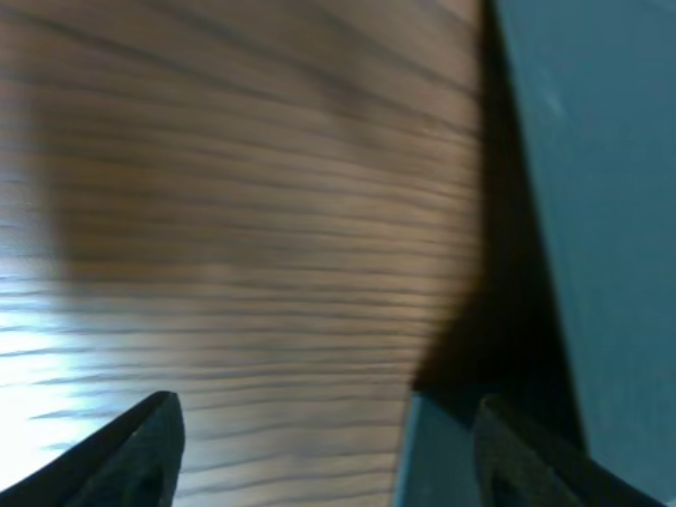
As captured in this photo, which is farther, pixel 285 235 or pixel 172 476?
pixel 285 235

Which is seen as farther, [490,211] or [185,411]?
[490,211]

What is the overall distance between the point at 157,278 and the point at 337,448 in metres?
0.097

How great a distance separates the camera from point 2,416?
4.69 inches

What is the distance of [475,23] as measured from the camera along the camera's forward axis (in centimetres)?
16.0

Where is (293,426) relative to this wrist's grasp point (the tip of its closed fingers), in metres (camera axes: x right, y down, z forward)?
(-0.012, 0.028, 0.069)

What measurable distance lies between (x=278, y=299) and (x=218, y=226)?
0.103 ft

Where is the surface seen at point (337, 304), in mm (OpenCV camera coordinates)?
(0, 18, 161)

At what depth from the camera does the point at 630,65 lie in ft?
0.583

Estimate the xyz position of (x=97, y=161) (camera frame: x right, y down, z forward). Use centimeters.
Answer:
(-6.2, -2.4, 11.6)

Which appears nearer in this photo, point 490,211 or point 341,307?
point 341,307

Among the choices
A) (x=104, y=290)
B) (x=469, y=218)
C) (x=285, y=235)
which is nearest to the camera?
(x=104, y=290)

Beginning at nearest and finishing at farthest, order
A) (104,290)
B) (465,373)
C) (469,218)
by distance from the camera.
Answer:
(104,290) → (469,218) → (465,373)

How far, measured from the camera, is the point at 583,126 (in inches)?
6.01

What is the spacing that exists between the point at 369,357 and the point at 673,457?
0.316 feet

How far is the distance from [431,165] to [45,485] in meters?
0.143

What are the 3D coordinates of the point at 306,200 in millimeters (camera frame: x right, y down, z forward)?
(-10, -17, 146)

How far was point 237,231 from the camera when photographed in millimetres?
138

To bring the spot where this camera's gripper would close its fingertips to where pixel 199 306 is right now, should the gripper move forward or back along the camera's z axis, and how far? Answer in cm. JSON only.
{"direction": "forward", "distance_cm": 4.3}

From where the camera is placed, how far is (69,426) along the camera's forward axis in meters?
0.128

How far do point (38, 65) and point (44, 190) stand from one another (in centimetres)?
3.0

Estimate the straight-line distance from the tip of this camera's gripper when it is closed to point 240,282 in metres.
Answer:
0.059

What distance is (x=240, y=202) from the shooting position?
0.446 ft

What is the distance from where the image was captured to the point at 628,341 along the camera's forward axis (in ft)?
0.450

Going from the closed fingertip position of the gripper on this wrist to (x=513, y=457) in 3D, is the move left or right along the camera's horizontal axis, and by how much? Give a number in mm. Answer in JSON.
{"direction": "right", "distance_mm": 33}

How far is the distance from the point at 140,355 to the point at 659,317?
0.531 feet

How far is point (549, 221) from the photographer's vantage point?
0.436 ft
